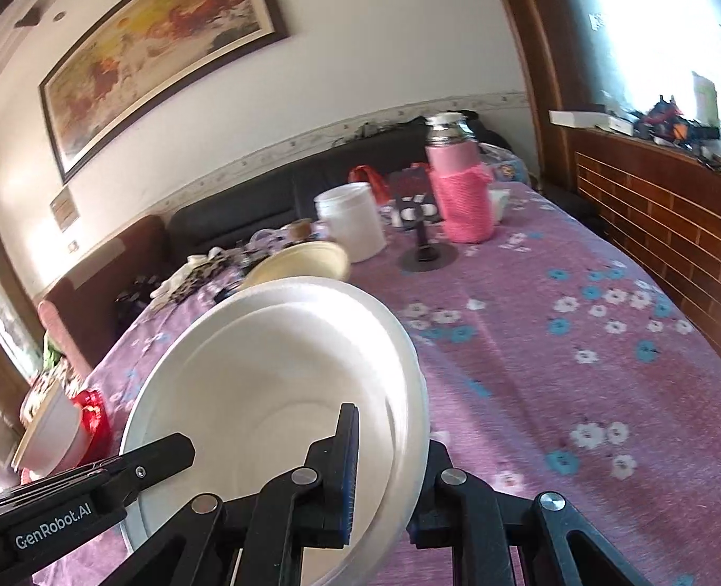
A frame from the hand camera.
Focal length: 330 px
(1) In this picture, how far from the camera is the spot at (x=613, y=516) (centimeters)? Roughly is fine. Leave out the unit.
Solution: 11
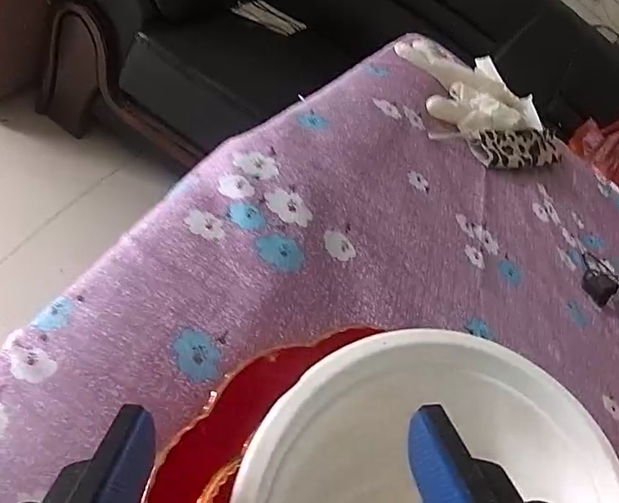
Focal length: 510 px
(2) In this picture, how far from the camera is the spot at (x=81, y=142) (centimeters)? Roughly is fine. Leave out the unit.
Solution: 125
